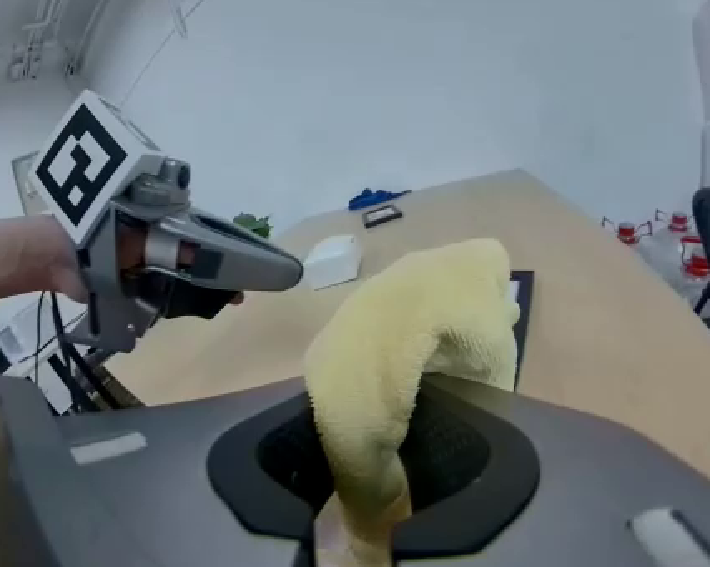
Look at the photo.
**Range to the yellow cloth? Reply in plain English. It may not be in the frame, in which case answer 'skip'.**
The distance from the camera to the yellow cloth is 8.0 cm.

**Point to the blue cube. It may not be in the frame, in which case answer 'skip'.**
skip

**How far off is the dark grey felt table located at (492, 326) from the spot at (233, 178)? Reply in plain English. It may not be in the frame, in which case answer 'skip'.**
skip

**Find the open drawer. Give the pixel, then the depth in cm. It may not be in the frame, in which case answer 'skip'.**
skip

